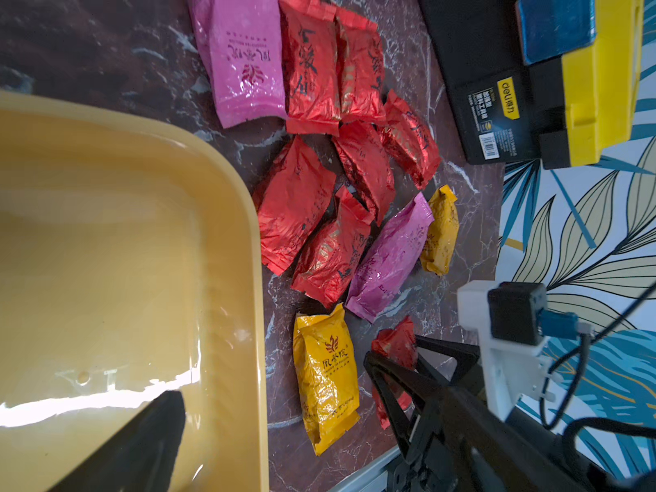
Depth to the point at column 252, row 225, please. In cm, please. Roughly is fine. Number only.
14
Looking at this photo, what's the depth of the point at column 137, row 207 (cm)? Roughly is fine. Number only.
16
From the camera, how far is the point at column 474, row 294 (cm)? Roughly is fine. Number only.
19
Please estimate how far the point at column 70, row 316 lies from the point at column 252, row 225. In cm, please. Roughly is fine. Number only.
11
Which is nearer to us in this shot, the point at column 467, row 404 or the point at column 70, row 316?
point at column 467, row 404
